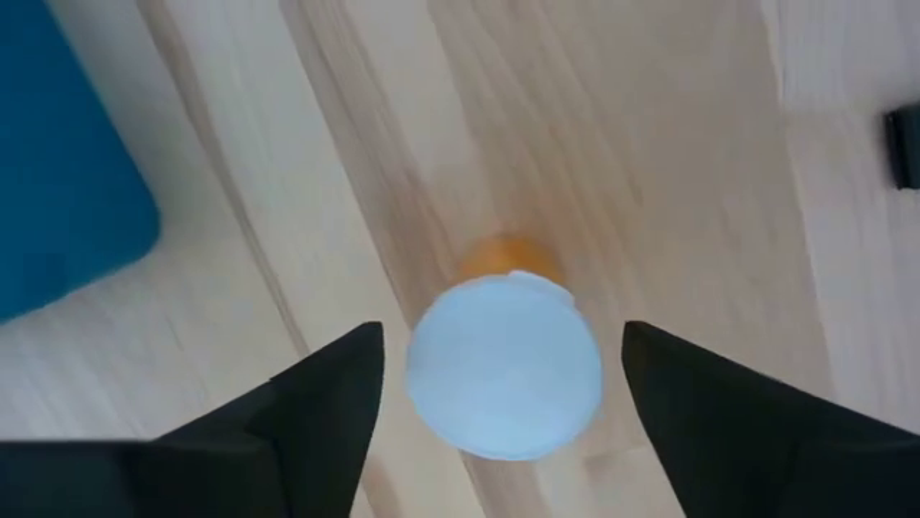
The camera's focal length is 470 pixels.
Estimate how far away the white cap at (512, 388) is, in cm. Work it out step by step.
Physical size: about 4.5 cm
Edges: (461, 285), (545, 454)
Size in pixels = sqrt((545 - 461)^2 + (454 - 285)^2) = 189 px
Distance = focal length * physical size / size in pixels = 470 * 4.5 / 189 = 11.2 cm
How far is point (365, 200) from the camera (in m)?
0.169
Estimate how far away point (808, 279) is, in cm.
16.1
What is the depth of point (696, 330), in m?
0.169
